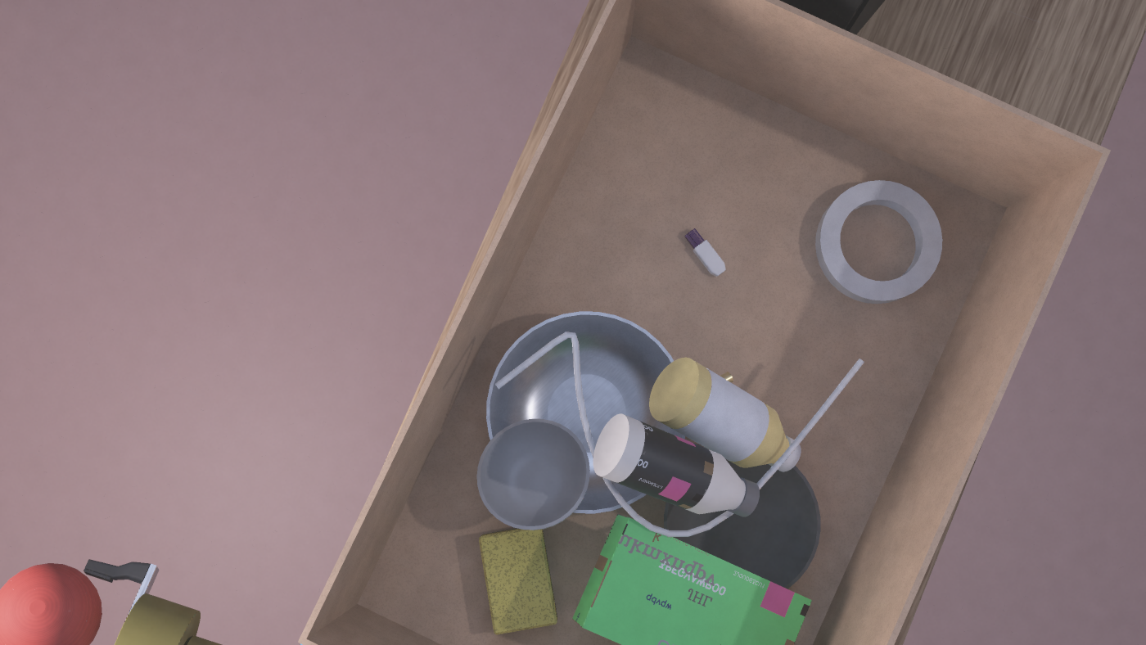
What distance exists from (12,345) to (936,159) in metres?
1.506

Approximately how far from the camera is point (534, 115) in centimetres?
203.9

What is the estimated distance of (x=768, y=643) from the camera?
106.4 centimetres

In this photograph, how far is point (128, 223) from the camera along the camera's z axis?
6.637ft

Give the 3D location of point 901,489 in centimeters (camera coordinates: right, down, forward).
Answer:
(28.5, 14.4, 108.9)

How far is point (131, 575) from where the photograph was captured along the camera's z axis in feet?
3.435

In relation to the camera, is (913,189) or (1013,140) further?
(913,189)

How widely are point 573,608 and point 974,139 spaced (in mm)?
542

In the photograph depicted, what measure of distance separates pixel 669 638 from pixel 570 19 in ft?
4.150

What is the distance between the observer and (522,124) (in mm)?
2037

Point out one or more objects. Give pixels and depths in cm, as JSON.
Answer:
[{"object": "bottle", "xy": [670, 469], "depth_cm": 98.8}]

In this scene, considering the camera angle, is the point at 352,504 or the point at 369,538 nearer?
the point at 369,538

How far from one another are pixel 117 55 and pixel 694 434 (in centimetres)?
142.0

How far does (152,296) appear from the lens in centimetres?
201.1

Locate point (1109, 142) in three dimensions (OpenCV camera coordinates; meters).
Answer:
(0.867, -0.292, 2.031)

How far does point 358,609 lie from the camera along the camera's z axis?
1.126 metres

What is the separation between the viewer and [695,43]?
1.143 m
